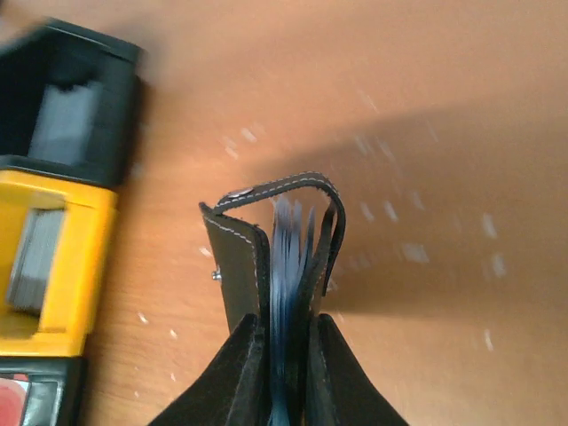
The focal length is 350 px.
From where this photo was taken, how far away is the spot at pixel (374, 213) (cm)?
About 18.7 centimetres

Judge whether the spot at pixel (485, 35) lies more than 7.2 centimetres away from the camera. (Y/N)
Y

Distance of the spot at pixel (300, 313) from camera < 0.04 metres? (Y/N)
N

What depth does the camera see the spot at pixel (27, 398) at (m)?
About 0.243 metres

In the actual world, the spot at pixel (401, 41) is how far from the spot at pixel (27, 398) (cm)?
About 34.3 centimetres

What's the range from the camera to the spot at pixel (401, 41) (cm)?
About 20.1 centimetres

